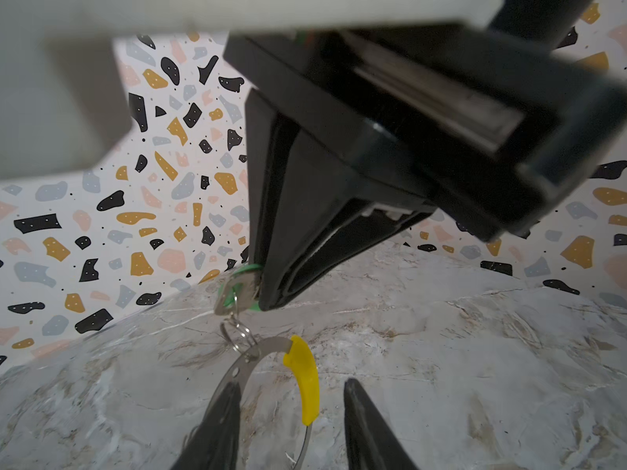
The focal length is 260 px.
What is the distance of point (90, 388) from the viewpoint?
0.341 meters

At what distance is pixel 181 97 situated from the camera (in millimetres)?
512

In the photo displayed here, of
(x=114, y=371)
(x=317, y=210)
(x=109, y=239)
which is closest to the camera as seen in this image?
(x=317, y=210)

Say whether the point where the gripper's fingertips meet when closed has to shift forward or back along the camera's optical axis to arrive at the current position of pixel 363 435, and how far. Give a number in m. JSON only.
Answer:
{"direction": "back", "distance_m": 0.022}

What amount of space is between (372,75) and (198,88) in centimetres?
58.6

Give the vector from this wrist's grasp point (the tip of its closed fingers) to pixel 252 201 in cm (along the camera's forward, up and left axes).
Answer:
(0.4, 6.6, 1.3)

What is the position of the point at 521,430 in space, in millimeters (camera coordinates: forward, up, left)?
(285, -190, -215)

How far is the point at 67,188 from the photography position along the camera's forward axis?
0.411 m

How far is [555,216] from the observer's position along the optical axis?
51.4 centimetres

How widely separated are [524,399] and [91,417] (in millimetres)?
529

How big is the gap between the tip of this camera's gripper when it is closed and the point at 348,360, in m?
0.304

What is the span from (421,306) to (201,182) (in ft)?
1.638

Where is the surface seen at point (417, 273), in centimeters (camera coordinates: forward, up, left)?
(55.1, -7.6, -20.7)

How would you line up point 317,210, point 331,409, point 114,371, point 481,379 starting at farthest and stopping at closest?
1. point 114,371
2. point 481,379
3. point 331,409
4. point 317,210

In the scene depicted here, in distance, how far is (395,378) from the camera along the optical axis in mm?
343

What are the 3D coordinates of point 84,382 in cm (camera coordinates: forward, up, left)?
(35.1, -20.6, 34.2)

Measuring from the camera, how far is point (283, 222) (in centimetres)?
8.2

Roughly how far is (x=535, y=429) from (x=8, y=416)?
0.645 meters

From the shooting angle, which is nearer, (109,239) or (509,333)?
(509,333)

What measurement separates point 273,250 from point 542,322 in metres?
0.495

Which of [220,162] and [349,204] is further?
[220,162]

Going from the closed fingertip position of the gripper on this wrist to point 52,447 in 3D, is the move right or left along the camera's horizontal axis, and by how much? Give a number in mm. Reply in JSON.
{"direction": "left", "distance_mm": 302}

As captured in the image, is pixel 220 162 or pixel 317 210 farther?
pixel 220 162

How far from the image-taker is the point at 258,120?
0.080 m

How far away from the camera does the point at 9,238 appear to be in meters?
0.369

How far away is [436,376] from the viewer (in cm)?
34.3

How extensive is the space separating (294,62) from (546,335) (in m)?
0.495
